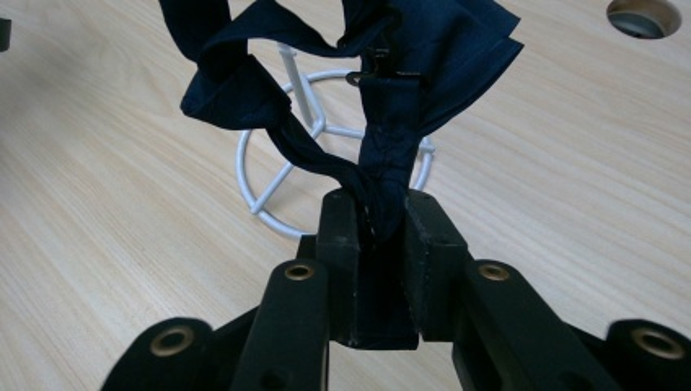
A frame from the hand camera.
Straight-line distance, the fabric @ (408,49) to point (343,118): 179 mm.
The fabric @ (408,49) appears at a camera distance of 87 mm.
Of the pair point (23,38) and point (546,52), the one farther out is point (23,38).
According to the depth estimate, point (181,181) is 255 mm from the camera.
